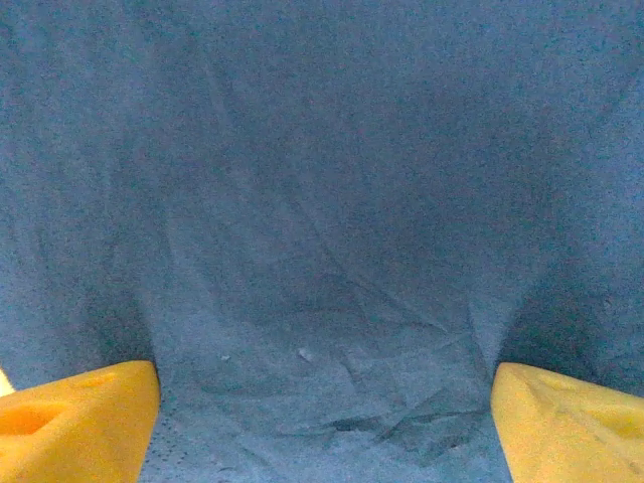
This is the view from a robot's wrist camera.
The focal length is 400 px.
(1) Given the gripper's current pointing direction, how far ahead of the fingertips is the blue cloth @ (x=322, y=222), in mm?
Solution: 9 millimeters
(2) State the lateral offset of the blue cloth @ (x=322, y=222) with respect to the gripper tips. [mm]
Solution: left by 1 millimeter
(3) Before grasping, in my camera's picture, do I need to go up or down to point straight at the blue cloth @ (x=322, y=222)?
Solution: up
